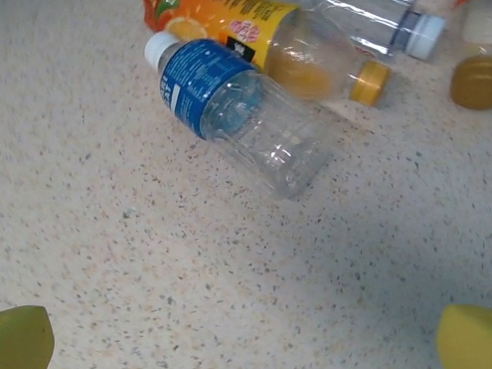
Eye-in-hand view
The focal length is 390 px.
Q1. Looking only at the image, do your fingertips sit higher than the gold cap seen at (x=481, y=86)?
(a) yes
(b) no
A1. (b)

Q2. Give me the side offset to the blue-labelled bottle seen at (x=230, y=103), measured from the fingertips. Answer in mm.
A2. 7 mm to the left.

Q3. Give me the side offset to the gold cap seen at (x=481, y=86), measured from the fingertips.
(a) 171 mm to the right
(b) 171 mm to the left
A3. (a)

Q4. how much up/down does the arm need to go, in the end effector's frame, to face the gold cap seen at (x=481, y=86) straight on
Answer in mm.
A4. 11 mm up.

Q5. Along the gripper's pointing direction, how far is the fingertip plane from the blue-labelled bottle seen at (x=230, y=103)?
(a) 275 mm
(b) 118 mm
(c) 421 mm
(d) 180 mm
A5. (d)

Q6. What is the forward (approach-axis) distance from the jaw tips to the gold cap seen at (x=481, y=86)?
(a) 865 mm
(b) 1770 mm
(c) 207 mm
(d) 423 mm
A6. (c)

